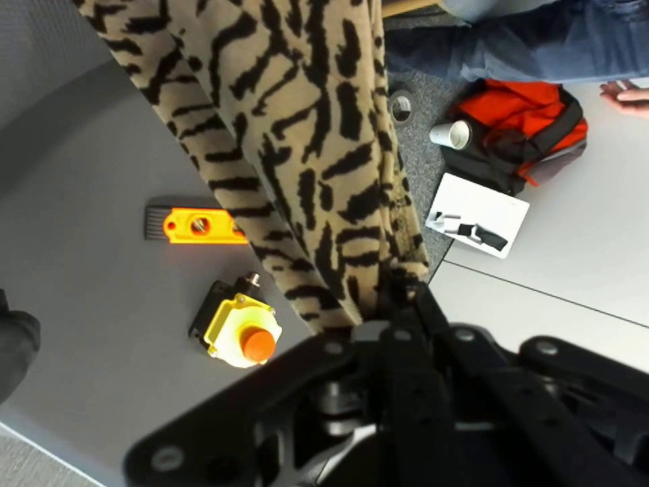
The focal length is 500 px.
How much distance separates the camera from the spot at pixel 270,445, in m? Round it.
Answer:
The camera is 0.10m from the spot at pixel 270,445.
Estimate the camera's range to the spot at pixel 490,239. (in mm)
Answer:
About 1822mm.
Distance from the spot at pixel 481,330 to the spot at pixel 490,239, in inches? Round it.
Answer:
About 70in apart.
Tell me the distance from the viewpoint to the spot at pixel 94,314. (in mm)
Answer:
Roughly 571mm from the viewpoint.
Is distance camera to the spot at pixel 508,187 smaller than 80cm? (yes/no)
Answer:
no
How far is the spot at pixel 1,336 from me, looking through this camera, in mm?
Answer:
Around 279mm.
